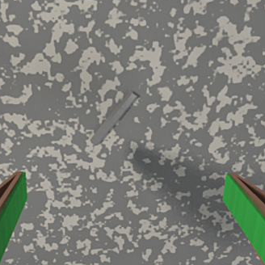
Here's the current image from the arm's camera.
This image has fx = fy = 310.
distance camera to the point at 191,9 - 21 cm
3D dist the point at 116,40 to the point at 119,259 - 19 cm
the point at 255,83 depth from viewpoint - 24 cm
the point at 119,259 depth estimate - 28 cm
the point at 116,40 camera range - 22 cm
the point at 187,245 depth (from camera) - 28 cm
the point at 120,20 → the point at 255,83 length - 11 cm
